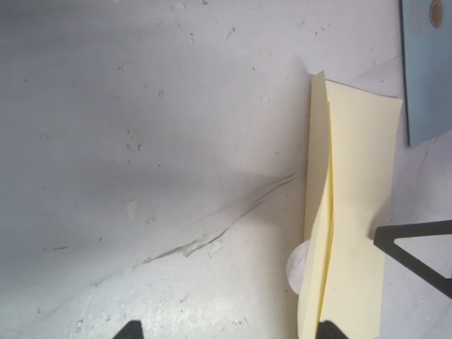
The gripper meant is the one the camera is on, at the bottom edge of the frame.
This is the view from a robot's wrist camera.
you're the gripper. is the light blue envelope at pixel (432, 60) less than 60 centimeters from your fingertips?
Yes.

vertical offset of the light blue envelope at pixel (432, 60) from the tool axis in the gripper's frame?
9.4 centimeters up.

